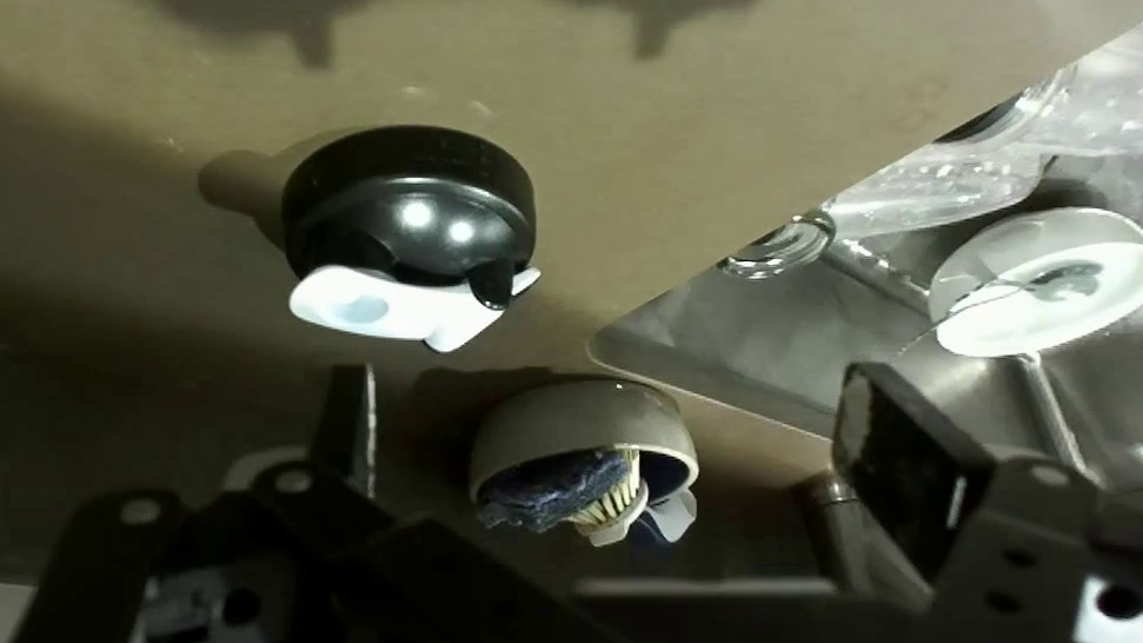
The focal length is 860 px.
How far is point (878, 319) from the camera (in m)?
0.750
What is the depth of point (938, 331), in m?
0.730
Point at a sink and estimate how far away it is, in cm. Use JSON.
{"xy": [725, 344], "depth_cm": 56.3}
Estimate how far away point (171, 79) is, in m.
0.265
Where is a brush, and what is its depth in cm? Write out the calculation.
Location: (611, 503)
Endpoints: (588, 537), (639, 468)
Size in pixels = √((639 - 588)² + (537 - 468)²) = 86 px
True size ≈ 4.9 cm
Depth = focal length × true size / size in pixels = 860 × 4.9 / 86 = 49.0 cm
